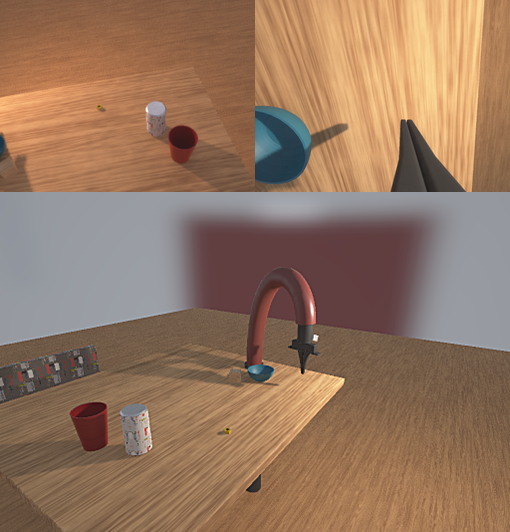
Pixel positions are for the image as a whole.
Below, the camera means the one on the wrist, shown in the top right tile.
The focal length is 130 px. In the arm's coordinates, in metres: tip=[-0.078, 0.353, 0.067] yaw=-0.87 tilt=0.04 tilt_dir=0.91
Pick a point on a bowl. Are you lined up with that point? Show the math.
Bowl: at (280, 145)
Spot straight below the gripper: (399, 101)
Error right in the picture ≈ -0.186 m
Error up in the picture ≈ -0.078 m
Picture right, in the arm's axes = (cos(yaw), sin(yaw)) = (cos(-0.87), sin(-0.87)) = (0.645, -0.764)
Picture up, in the arm's axes = (-sin(yaw), cos(yaw)) = (0.764, 0.645)
Move = error right × picture right + error up × picture up = -0.186 × (0.645, -0.764) + (-0.078) × (0.764, 0.645) = (-0.180, 0.092) m
New position = tip + move = (-0.078, 0.353) + (-0.180, 0.092) = (-0.258, 0.445) m
Distance to move = √((-0.180)² + 0.092²) = 0.202 m
Lined up (within 0.02 m)? 0.202 ≥ 0.02, so no
